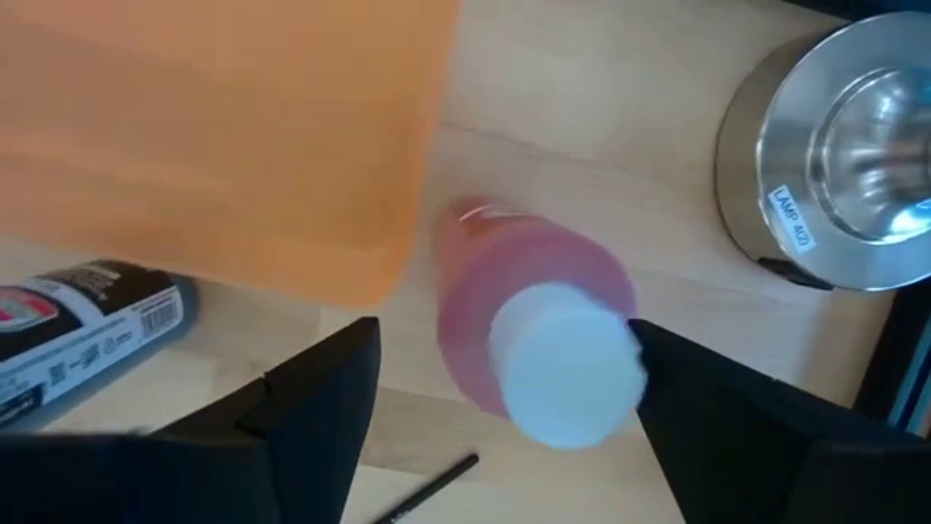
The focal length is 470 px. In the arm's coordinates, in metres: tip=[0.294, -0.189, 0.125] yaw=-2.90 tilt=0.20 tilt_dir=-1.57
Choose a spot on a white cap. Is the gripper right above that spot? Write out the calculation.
White cap: pixel (566, 363)
Where the gripper would land: (508, 339)
Error right in the picture ≈ 0.007 m
Error up in the picture ≈ 0.003 m
Picture right, in the arm's axes = (cos(yaw), sin(yaw)) = (cos(-2.90), sin(-2.90)) = (-0.971, -0.239)
Picture up, in the arm's axes = (-sin(yaw), cos(yaw)) = (0.239, -0.971)
Move = error right · picture right + error up · picture up = 0.007 · (-0.971, -0.239) + 0.003 · (0.239, -0.971) = (-0.006, -0.005) m
Goal = tip + move = (0.294, -0.189) + (-0.006, -0.005) = (0.288, -0.194) m
Distance to move = √((-0.006)² + (-0.005)²) = 0.008 m
Lined up (within 0.02 m)? 0.008 < 0.02, so yes
